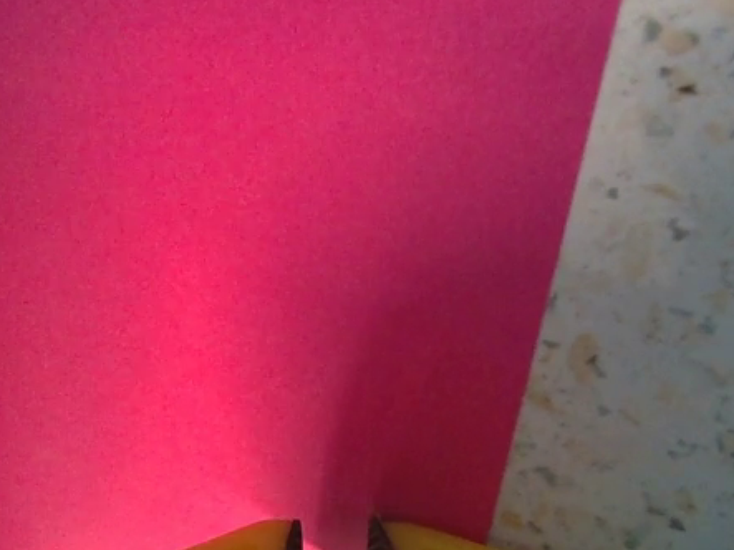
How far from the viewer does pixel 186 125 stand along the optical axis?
0.277 ft

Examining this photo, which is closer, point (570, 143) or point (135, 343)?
point (570, 143)

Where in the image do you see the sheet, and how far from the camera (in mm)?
(211, 206), 86 mm

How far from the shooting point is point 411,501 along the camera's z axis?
84 mm

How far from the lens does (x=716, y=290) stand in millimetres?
66

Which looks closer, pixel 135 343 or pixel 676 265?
pixel 676 265

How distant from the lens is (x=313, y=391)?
0.282ft

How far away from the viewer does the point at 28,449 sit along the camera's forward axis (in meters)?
0.108

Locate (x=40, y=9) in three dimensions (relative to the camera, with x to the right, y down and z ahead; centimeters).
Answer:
(-4.5, -3.7, 8.8)

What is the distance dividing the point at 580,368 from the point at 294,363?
36mm

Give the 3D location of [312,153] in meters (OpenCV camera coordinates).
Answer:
(-0.007, -0.015, 0.079)

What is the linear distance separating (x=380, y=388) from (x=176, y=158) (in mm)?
41

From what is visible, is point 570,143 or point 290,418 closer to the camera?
point 570,143

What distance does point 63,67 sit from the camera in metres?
0.089

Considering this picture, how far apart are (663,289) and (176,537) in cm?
8.2

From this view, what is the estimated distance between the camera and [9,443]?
0.359ft

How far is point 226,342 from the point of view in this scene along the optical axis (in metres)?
0.090
